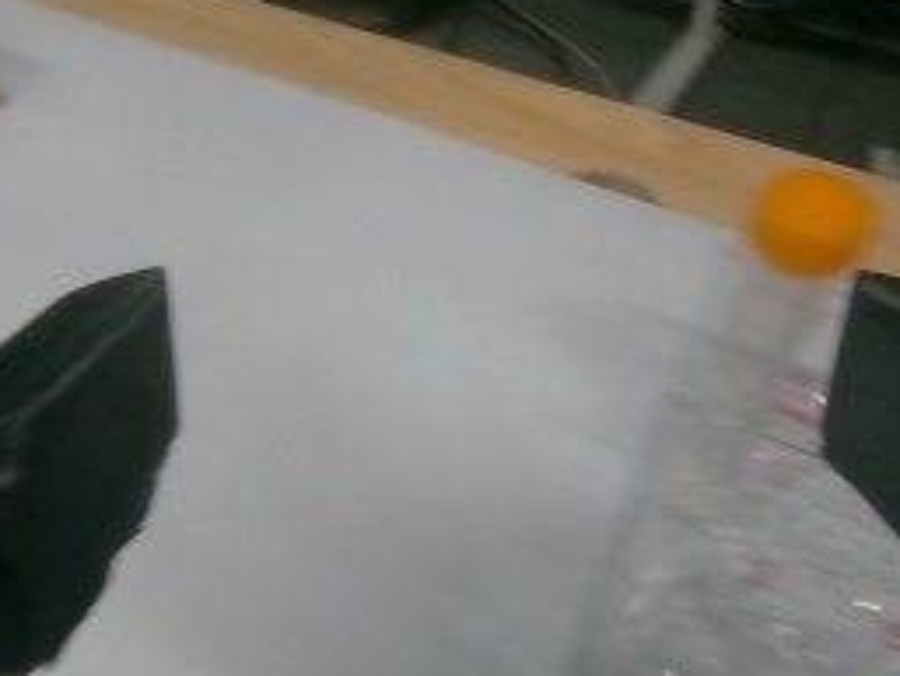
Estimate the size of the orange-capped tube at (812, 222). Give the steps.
Real span ≈ 2.1 cm
Edge pixels: (795, 275), (830, 172)
Apparent span = sqrt((830 - 795)^2 + (275 - 172)^2) = 109 px
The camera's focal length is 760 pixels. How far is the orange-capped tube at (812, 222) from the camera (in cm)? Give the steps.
Depth = focal length * real span / apparent span = 760 * 2.1 / 109 = 14.6 cm
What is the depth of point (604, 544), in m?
0.219
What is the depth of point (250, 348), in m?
0.273
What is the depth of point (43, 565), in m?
0.064
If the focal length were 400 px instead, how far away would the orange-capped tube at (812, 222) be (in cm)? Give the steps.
Depth = focal length * real span / apparent span = 400 * 2.1 / 109 = 7.7 cm
